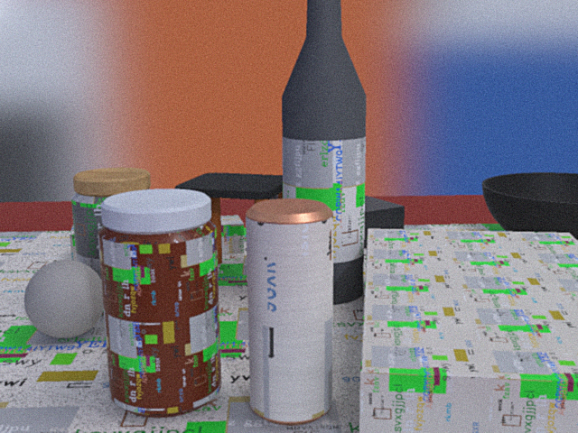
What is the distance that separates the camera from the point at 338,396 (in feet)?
1.53

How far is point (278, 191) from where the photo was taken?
672 millimetres

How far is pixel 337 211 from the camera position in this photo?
2.022 ft

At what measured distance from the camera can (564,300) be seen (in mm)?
482

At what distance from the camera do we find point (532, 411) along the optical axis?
373mm

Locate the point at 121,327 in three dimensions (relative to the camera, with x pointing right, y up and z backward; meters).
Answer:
(-0.102, -0.068, -0.428)

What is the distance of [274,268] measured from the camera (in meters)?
0.41

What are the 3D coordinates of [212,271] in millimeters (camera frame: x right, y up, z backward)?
(-48, -34, -441)

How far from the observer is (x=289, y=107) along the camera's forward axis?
0.61m

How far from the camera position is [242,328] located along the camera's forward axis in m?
0.58

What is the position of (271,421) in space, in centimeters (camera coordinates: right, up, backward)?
(-1.1, -12.7, -43.2)

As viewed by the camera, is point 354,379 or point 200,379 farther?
point 354,379

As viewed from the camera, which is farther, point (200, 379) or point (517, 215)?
point (517, 215)

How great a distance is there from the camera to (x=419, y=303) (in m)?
0.48

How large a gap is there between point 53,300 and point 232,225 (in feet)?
0.94

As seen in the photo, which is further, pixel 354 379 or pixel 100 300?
pixel 100 300

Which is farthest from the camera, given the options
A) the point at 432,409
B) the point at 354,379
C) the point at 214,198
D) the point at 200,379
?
the point at 214,198

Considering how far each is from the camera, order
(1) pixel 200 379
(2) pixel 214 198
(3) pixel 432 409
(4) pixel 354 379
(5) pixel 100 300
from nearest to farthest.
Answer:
1. (3) pixel 432 409
2. (1) pixel 200 379
3. (4) pixel 354 379
4. (5) pixel 100 300
5. (2) pixel 214 198

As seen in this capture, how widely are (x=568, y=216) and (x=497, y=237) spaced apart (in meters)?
0.13

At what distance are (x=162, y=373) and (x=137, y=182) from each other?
0.22m

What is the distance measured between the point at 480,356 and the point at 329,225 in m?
0.11

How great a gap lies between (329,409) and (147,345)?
0.396 ft

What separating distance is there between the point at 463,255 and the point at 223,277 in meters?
0.25
